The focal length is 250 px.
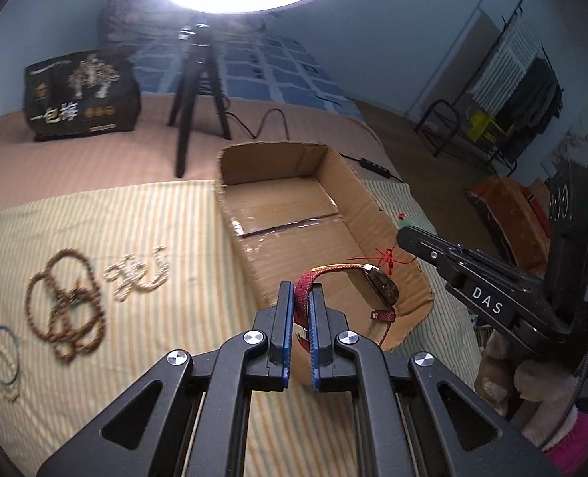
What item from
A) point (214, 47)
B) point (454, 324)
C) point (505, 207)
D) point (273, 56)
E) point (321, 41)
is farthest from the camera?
point (321, 41)

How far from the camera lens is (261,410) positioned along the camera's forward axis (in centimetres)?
18.3

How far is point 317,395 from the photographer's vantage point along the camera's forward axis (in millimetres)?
205

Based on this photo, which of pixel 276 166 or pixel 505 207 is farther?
pixel 505 207

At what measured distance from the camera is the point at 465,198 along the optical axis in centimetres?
135.5

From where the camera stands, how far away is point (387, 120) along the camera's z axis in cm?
159.5

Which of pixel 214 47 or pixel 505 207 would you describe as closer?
pixel 214 47

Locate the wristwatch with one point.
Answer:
(382, 290)

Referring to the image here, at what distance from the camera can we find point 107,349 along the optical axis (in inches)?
6.32

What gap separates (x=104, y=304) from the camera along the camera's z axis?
181mm

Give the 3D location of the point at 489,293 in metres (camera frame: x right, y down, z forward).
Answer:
(0.095, 0.028, 0.090)

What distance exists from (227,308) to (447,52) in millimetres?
2230

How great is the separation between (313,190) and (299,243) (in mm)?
95

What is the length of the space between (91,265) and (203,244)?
5.26 inches

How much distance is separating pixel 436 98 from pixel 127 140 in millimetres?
2281

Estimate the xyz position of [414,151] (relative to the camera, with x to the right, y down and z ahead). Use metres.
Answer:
(0.810, -0.579, 1.438)

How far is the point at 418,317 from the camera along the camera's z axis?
22.7 cm

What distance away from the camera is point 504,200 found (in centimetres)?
108.5
